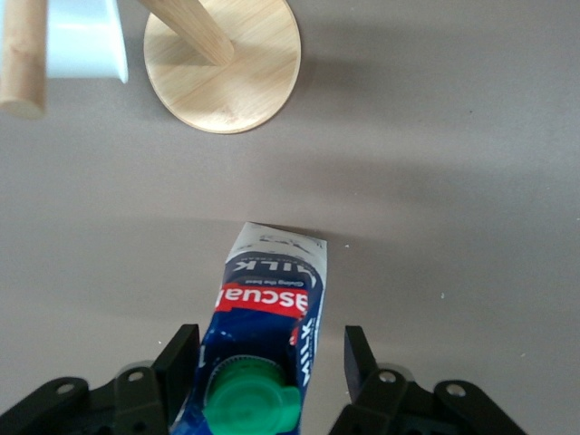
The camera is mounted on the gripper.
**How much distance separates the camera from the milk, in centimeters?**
14.7 cm.

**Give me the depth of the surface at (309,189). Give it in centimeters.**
30.5 cm.

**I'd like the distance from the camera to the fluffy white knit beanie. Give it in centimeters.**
Not in the image.

